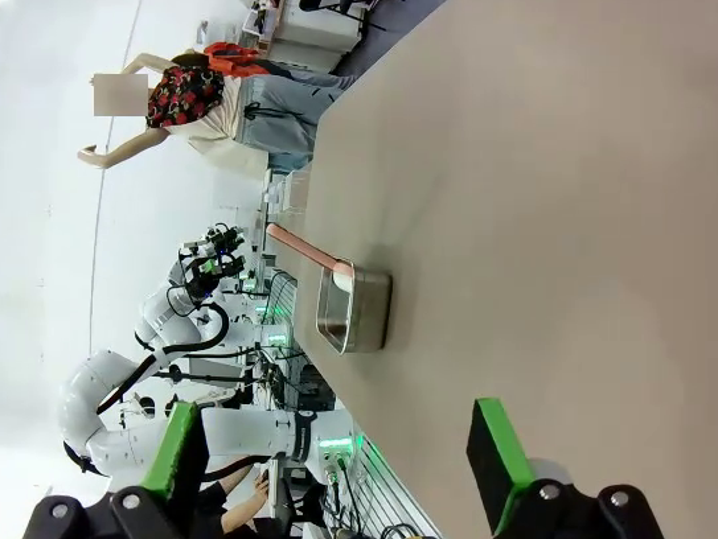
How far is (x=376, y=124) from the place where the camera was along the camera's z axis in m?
0.776

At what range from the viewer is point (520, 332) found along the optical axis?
36.6cm

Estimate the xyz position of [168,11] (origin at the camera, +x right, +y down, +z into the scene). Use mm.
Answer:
(-1831, -2538, 3947)

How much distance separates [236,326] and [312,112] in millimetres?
1088

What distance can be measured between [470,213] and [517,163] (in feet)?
0.274

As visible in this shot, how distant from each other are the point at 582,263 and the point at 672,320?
3.47 inches

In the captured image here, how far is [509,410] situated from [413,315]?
215mm

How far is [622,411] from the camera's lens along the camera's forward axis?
25.3 centimetres

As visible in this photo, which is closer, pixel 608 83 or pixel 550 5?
pixel 608 83

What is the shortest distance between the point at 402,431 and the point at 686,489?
1.253 feet

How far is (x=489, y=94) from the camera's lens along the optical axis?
441 mm

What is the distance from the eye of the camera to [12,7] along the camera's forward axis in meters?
3.412

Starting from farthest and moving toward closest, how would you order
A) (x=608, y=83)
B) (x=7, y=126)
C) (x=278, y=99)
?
(x=7, y=126), (x=278, y=99), (x=608, y=83)

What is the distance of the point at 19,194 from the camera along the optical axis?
3.640 metres

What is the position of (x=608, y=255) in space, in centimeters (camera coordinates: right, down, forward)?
(16.3, -1.0, 28.3)

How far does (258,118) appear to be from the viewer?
1799 mm

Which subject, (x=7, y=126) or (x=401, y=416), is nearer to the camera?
(x=401, y=416)

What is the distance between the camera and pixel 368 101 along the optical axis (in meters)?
0.835

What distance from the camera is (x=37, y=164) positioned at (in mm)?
3684

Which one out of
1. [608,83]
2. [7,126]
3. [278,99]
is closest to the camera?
[608,83]

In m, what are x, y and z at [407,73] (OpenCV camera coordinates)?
(0.072, -0.285, 0.654)

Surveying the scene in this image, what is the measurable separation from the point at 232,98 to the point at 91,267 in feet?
9.707
